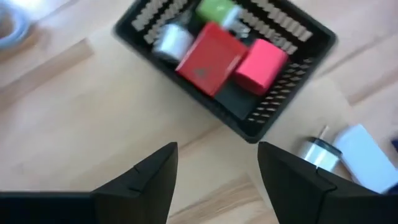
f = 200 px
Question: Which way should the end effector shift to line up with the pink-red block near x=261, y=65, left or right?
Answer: Right.

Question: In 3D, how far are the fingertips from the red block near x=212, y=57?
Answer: 10.4 cm.

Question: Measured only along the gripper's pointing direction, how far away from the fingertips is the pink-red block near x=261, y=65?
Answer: 8.7 cm.

